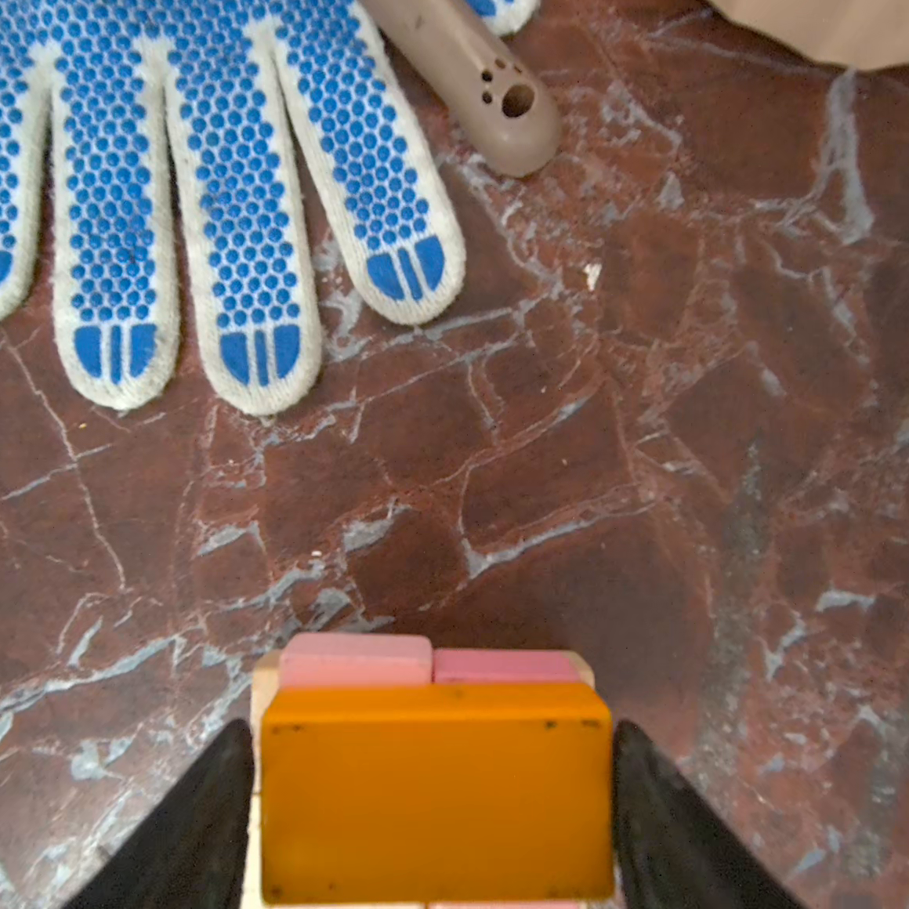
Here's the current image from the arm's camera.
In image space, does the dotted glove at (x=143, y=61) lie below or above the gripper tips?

above

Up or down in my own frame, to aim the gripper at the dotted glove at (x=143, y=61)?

up

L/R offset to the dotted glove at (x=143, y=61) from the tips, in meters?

left: 0.068 m

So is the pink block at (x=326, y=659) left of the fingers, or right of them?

left

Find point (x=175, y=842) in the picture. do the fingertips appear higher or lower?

higher

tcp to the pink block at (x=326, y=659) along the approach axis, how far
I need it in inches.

about 0.5 in

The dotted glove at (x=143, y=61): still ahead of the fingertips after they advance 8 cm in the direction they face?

yes

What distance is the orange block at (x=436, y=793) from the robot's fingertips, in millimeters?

about 9 mm

